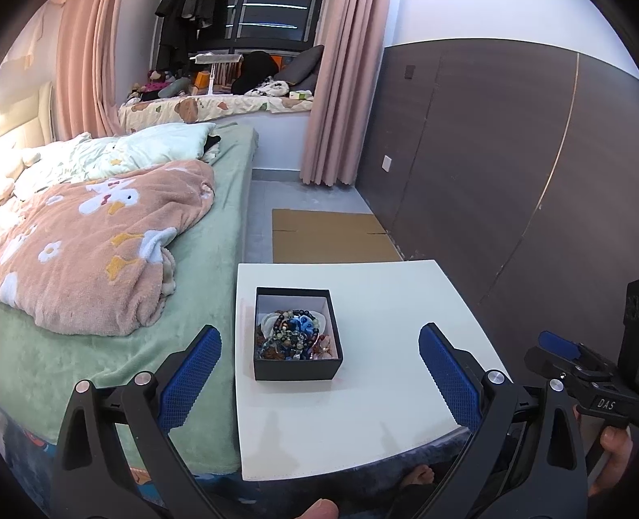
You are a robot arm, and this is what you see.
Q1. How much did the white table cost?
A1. The photo can't tell.

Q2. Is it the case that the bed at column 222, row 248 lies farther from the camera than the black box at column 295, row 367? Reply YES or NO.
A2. YES.

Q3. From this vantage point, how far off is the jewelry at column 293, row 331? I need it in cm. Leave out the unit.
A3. 32.7

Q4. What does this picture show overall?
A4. A bedroom seen from behind two black grippers with blue pads, with an open box of beaded items on a white table next to a bed with a green cover.

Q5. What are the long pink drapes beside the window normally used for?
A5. They are normally used to block light and give privacy.

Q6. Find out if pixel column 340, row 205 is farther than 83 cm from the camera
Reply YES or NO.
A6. YES.

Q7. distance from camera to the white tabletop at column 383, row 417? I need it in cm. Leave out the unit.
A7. 27.1

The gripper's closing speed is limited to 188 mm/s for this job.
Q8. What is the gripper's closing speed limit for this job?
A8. 188 mm/s

